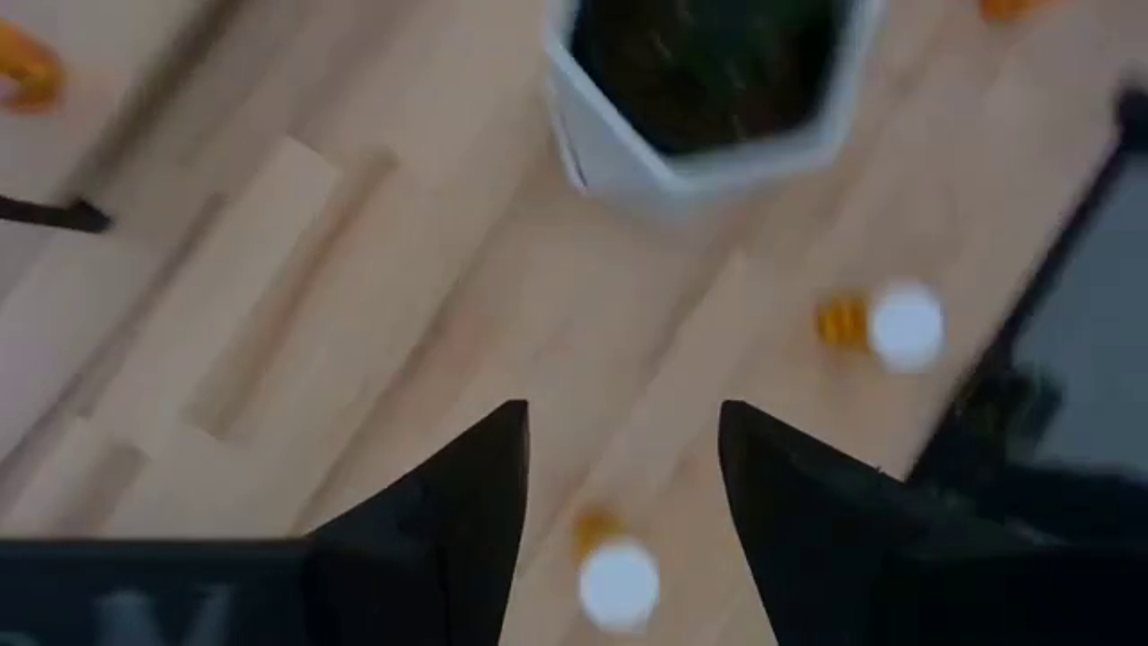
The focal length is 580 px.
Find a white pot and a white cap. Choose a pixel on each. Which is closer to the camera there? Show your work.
White pot: pixel (639, 185), depth ≈ 26.3 cm
White cap: pixel (619, 589), depth ≈ 32.1 cm
Comparison: 26.3 < 32.1
Closer to the camera: white pot
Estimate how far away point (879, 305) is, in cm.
33.5
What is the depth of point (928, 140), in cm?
40.8
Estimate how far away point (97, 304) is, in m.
0.336
